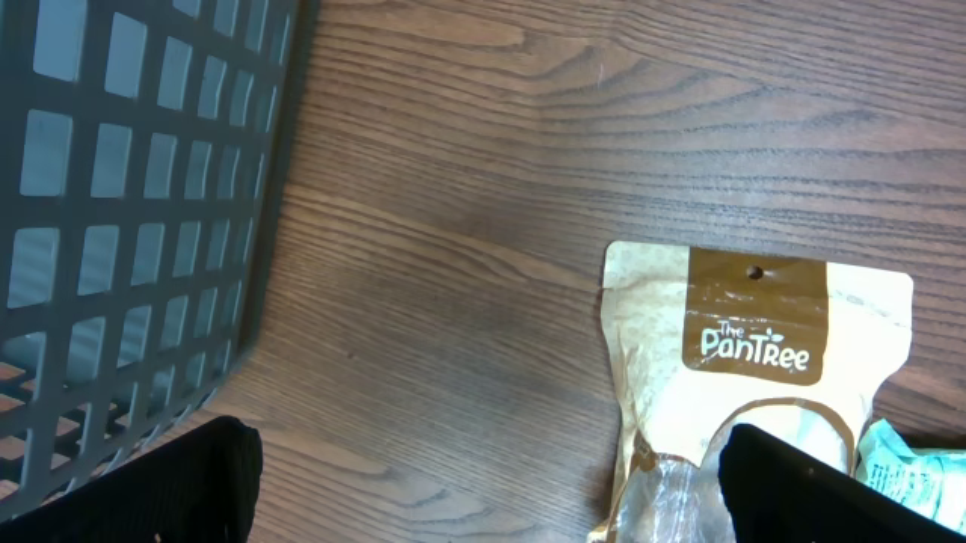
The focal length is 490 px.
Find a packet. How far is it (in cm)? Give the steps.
Position in the image: (759, 340)
Edge pixels: (616, 391), (872, 407)
Span in the image = sqrt((872 - 616)^2 + (407 - 391)^2) = 256 px
Real span ≈ 13.2 cm
Distance = focal length * real span / span in the image = 490 * 13.2 / 256 = 25.3 cm
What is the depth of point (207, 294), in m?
0.247
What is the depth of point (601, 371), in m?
0.289
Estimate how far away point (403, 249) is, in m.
0.305
